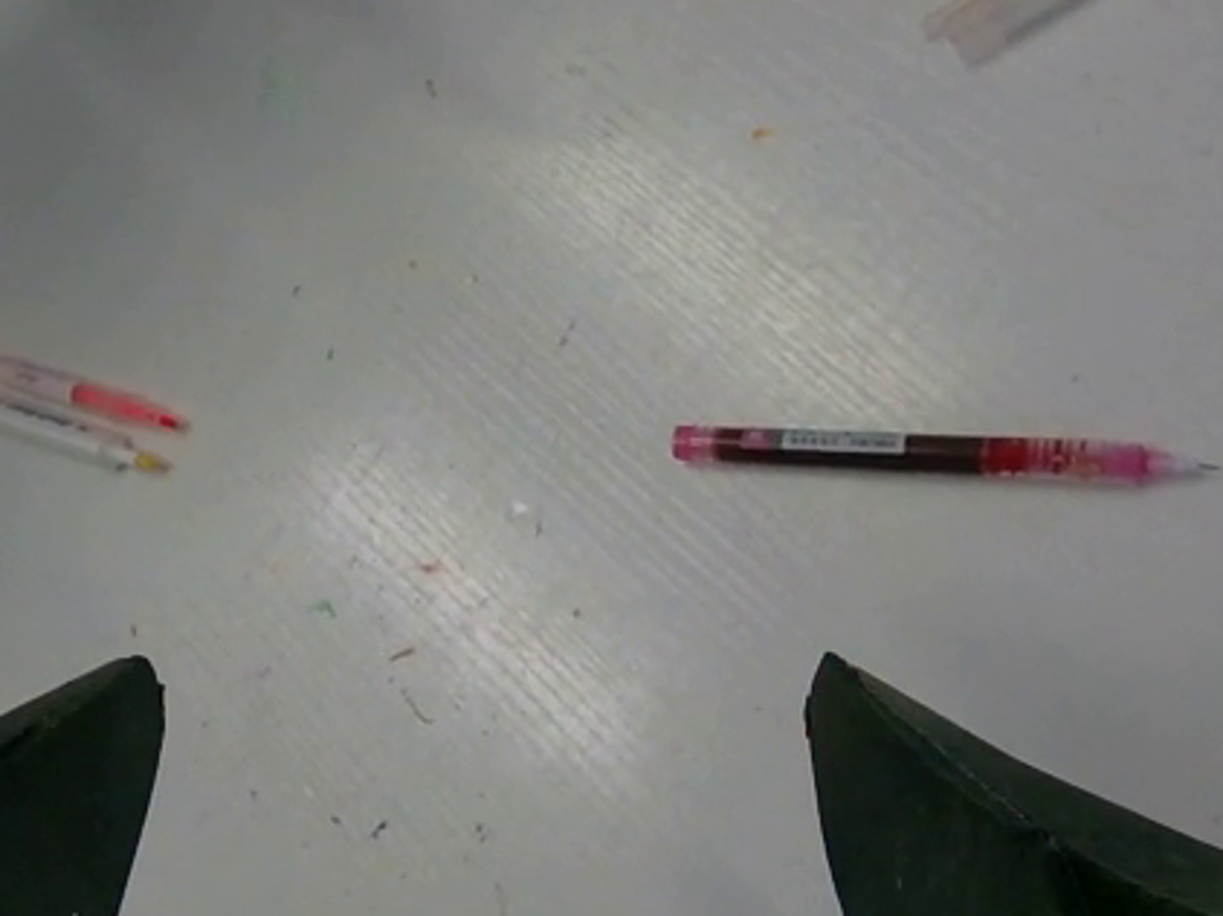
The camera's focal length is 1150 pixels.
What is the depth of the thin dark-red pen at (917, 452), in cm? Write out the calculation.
Real size ≈ 12.5 cm
Endpoints: (674, 440), (1215, 468)
Size in the image = √((1215 - 674)² + (468 - 440)²) = 542 px
Distance from the camera = focal length × real size / size in the image = 1150 × 12.5 / 542 = 26.5 cm
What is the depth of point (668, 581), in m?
0.305
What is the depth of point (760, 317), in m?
0.300
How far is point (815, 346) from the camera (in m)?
0.293
